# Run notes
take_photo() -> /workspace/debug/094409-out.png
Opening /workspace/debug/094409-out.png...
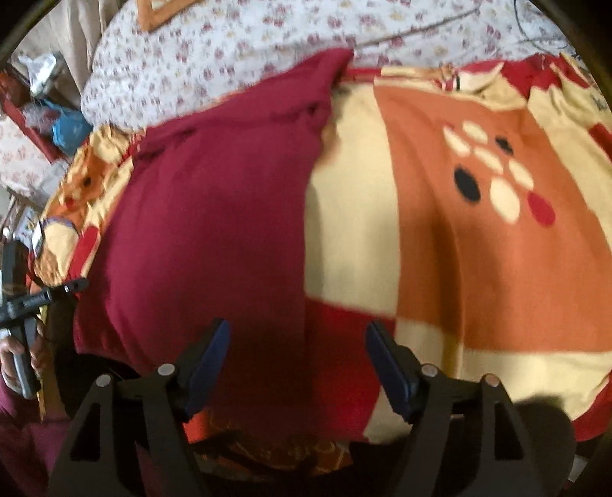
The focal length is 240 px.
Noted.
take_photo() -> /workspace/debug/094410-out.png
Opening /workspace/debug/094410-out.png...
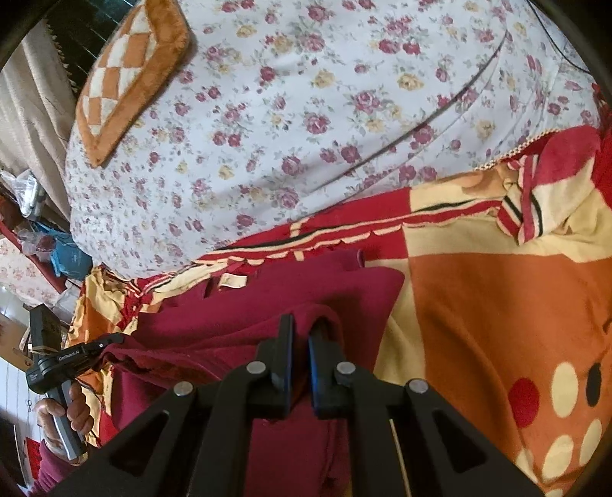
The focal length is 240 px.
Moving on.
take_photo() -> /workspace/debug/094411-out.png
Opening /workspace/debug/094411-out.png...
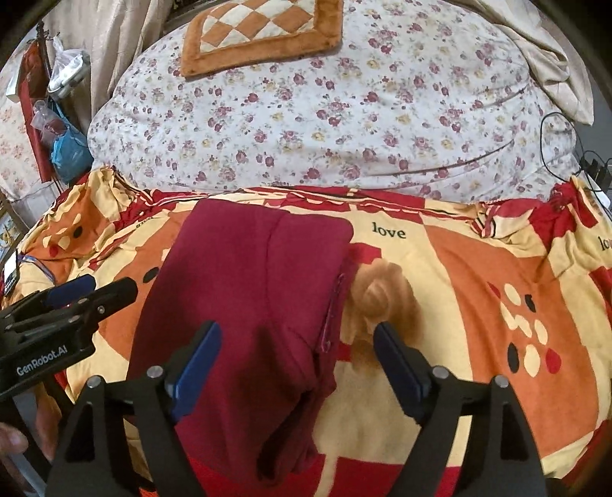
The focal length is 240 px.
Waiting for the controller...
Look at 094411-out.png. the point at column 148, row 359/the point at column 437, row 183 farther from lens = point at column 437, row 183
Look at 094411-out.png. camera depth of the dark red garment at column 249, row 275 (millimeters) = 196
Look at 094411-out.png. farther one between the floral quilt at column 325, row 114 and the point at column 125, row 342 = floral quilt at column 325, row 114
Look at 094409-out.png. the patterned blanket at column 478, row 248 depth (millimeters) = 126
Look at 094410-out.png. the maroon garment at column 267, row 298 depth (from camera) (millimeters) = 208
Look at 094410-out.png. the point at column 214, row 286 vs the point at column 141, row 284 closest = point at column 214, row 286
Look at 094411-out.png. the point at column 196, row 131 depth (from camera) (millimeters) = 473
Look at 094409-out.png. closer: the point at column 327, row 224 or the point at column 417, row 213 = point at column 417, row 213
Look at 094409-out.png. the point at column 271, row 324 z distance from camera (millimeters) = 158
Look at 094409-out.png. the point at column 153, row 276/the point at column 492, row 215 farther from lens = point at column 153, row 276
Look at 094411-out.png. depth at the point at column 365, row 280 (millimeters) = 254
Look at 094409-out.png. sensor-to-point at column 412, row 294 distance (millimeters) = 133
